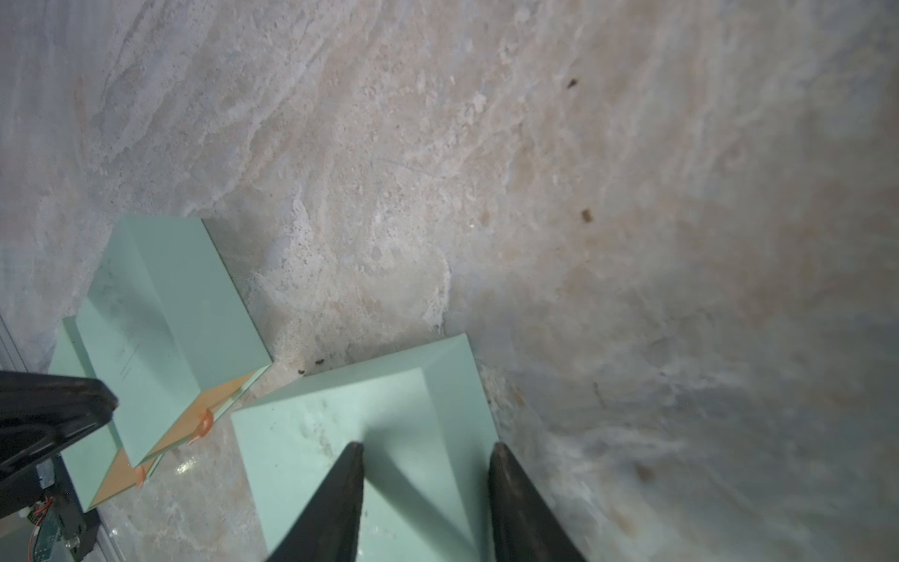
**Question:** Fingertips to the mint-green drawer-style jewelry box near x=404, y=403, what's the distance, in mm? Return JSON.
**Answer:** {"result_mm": 22}

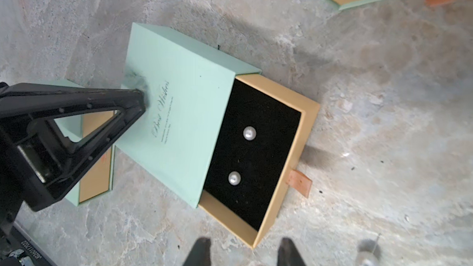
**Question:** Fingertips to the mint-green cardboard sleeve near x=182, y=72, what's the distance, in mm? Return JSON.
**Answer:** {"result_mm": 117}

